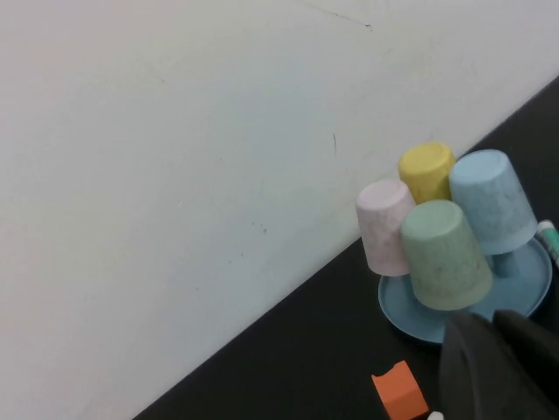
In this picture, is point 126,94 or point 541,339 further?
point 126,94

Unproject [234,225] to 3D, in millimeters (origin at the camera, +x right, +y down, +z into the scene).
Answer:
(-57, 12, 647)

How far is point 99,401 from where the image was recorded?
627mm

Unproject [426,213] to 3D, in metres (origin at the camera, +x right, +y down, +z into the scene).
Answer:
(0.132, -0.002, 0.485)

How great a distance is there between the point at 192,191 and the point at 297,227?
0.520ft

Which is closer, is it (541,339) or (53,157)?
(541,339)

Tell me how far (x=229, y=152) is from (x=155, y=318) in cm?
21.5

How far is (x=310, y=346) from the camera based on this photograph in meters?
0.615

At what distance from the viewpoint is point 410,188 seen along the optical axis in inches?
22.04

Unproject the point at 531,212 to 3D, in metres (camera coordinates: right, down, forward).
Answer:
(0.243, -0.003, 0.522)

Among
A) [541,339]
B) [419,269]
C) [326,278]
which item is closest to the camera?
[541,339]

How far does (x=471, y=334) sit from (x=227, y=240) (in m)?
0.557

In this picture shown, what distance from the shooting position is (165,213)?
1.957ft

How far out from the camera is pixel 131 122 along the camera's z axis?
0.548 metres

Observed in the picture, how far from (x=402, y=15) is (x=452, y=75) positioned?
13.0cm

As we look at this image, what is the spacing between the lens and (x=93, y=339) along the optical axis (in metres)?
0.599

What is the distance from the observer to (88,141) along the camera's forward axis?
0.533 m

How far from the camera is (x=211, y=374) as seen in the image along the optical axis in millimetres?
648

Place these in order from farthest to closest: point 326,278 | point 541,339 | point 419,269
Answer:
1. point 326,278
2. point 419,269
3. point 541,339

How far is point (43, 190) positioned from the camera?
0.525 m

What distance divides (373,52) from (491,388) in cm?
64.3

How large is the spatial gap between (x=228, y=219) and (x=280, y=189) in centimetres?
7.8
